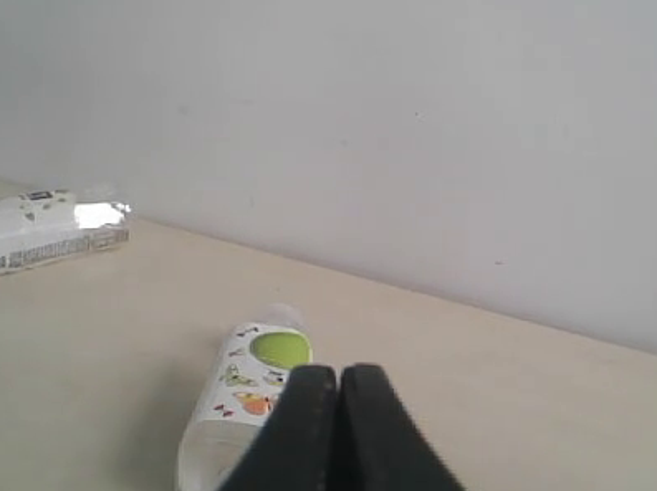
1. checking depth order, the fruit bottle seen at <247, 389> or the white-blue bottle seen at <7, 238> nearer the camera?
The fruit bottle.
2. I'm trying to tell which is farther from the camera, the spot at <12, 181> or the spot at <475, 405>.
The spot at <12, 181>.
3. Tell me which of the spot at <258, 483> and the spot at <546, 60> sits nearer to the lens.
The spot at <258, 483>.
4. Work out how far the spot at <78, 96> is from the camera's viewpoint.
32.5 in.
5. 50 in: is the spot at <113, 204> farther than that from the camera?
Nope.
6. Find the depth of the spot at <594, 437>.
22.5 in.
